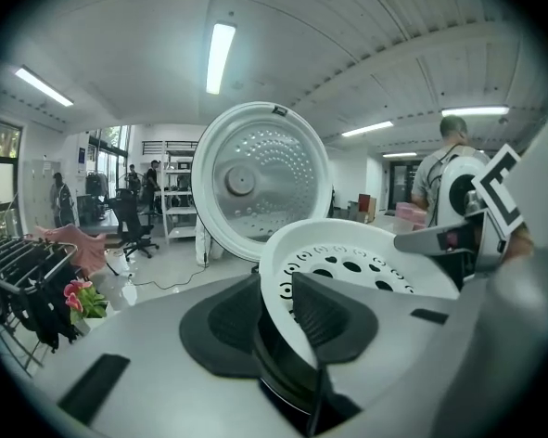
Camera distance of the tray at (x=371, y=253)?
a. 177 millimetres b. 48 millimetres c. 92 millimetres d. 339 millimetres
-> a.
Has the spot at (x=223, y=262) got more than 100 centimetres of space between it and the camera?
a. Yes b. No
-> a.
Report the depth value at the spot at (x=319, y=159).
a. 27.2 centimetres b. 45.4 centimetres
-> a.
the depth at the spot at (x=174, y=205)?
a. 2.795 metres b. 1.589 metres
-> a.
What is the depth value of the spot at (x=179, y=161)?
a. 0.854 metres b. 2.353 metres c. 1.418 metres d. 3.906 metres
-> b.
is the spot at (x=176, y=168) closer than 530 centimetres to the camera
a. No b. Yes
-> b.
